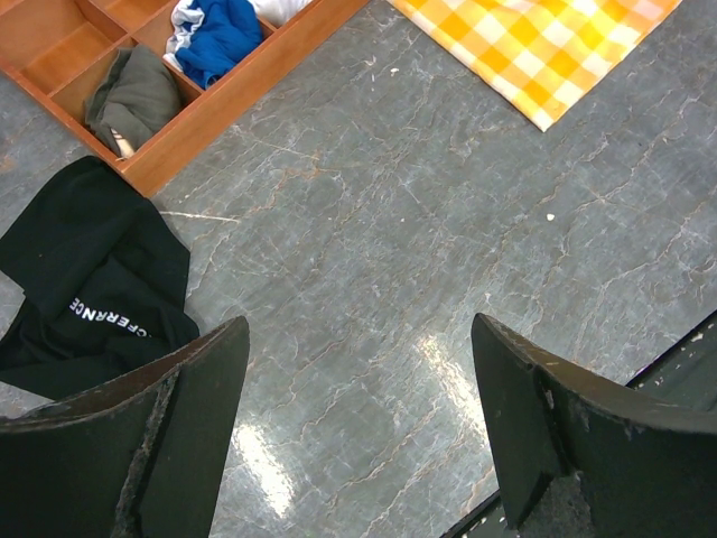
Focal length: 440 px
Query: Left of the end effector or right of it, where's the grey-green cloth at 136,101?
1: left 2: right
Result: 1
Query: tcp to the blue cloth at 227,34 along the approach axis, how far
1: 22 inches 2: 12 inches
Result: 2
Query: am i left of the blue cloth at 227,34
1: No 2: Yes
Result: 1
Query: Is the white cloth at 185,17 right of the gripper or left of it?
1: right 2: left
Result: 2
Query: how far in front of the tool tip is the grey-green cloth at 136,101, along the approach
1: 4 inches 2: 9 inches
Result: 2
